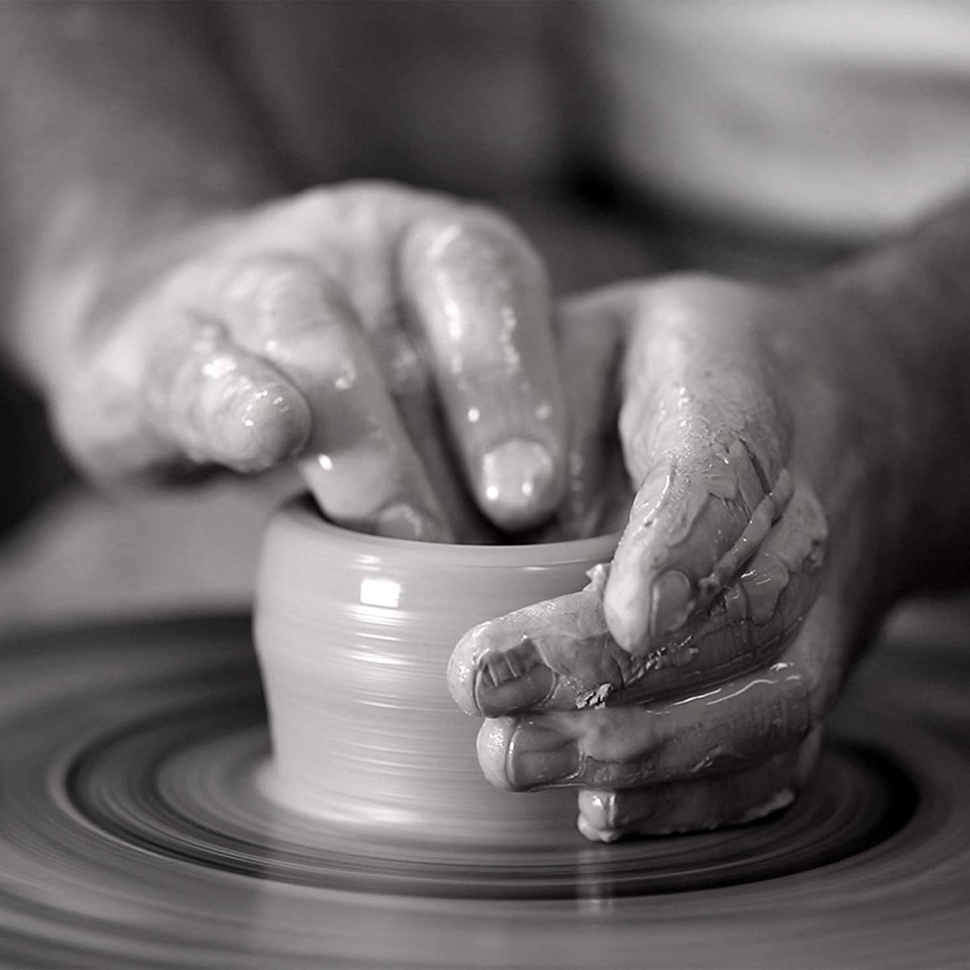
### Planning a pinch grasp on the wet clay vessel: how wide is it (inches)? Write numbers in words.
three inches

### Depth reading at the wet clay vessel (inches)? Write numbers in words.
nineteen inches

